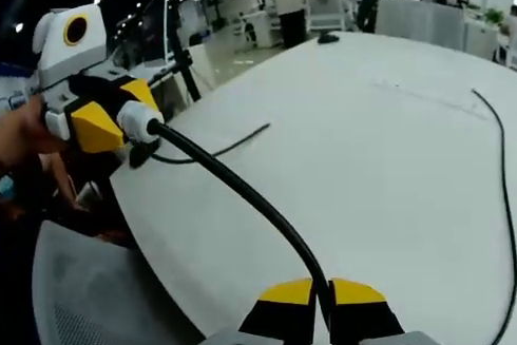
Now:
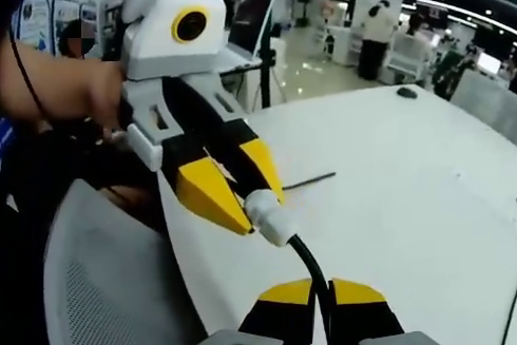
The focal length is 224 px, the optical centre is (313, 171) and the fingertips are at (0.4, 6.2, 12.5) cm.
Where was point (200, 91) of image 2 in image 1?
[96, 74]
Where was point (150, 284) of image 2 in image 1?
[133, 297]
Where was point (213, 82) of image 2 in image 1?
[106, 65]
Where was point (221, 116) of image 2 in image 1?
[108, 79]
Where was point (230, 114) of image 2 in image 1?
[117, 75]
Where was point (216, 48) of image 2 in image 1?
[103, 40]
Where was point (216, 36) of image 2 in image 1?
[99, 30]
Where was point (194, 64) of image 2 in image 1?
[89, 58]
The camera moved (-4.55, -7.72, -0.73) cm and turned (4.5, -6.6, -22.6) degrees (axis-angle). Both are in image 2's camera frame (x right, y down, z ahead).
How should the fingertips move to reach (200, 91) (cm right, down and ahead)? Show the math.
Match in image 1: (96, 74)
Lens distortion: too large to triangulate
Estimated depth: about 14.4 cm
Right of the camera: about -8.4 cm
Down from the camera: about -6.0 cm
Offset = (right, down, depth) - fingertips = (-8.4, -6.0, 14.4) - (0.4, 6.2, 12.5) = (-8.8, -12.2, 1.9) cm
Between the fingers? no
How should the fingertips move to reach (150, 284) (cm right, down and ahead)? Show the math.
Match in image 1: (133, 297)
Lens distortion: too large to triangulate
Estimated depth: about 22.1 cm
Right of the camera: about -22.8 cm
Down from the camera: about 15.8 cm
Offset = (right, down, depth) - fingertips = (-22.8, 15.8, 22.1) - (0.4, 6.2, 12.5) = (-23.2, 9.6, 9.6) cm
Between the fingers? no
